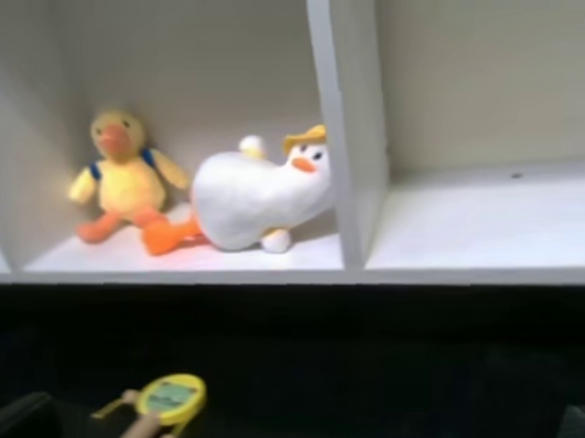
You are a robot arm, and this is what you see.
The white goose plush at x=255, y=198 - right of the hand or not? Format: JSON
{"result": false}
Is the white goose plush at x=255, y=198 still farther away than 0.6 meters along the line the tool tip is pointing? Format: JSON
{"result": false}
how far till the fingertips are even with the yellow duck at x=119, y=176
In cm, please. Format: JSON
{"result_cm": 36.9}
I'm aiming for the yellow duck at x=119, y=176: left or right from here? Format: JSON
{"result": "left"}
